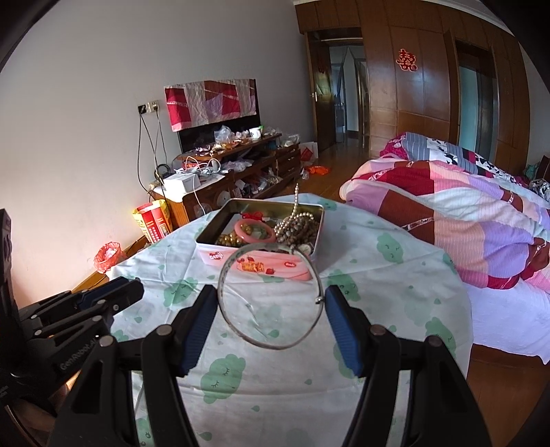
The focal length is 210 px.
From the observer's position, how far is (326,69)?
270.9cm

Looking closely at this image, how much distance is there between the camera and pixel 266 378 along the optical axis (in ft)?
0.625

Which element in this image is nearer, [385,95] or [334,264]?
[334,264]

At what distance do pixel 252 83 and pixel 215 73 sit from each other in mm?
372

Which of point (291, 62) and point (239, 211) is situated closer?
point (239, 211)

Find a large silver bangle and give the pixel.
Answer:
(272, 344)

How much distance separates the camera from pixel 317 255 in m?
0.318

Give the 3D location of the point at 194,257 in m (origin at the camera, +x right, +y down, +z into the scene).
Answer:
(-0.139, 0.043, 0.377)

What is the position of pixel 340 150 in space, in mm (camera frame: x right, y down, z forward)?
(1247, -1452, 3291)

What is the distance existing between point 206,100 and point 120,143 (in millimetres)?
725

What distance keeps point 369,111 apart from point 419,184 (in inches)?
99.01

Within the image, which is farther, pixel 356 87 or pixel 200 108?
pixel 356 87

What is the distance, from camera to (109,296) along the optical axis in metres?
0.123

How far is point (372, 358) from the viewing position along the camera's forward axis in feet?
0.208

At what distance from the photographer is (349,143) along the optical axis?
3.796 metres

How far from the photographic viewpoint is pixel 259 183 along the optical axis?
70.59 inches

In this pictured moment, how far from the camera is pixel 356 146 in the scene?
11.766 ft

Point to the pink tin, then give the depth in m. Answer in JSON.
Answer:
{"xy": [261, 266], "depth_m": 0.316}

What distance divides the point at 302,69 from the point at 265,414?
343.3 centimetres
